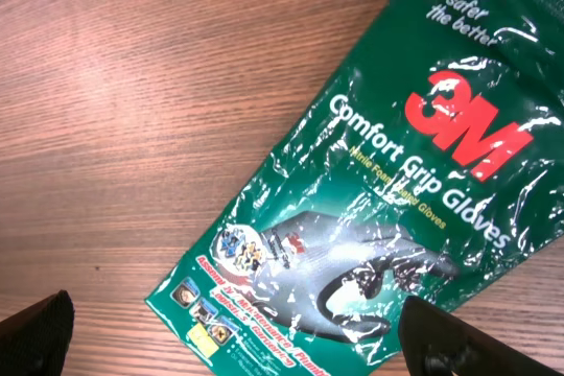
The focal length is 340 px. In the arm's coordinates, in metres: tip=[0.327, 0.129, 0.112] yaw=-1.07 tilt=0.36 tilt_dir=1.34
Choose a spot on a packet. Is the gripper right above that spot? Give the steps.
Packet: at (366, 210)
Where the gripper would land: (288, 213)
Offset right in the picture: about 0.043 m
Offset up in the picture: about 0.005 m
Picture right, in the arm's axes = (cos(yaw), sin(yaw)) = (cos(-1.07), sin(-1.07)) = (0.480, -0.877)
Picture up, in the arm's axes = (-sin(yaw), cos(yaw)) = (0.877, 0.480)
Move = offset right * picture right + offset up * picture up = 0.043 * (0.480, -0.877) + 0.005 * (0.877, 0.480) = (0.025, -0.035) m
New position = tip + move = (0.327, 0.129) + (0.025, -0.035) = (0.352, 0.094) m
Length of the move = sqrt(0.025^2 + (-0.035)^2) = 0.043 m
Lined up (within 0.02 m)? 0.043 >= 0.02, so no
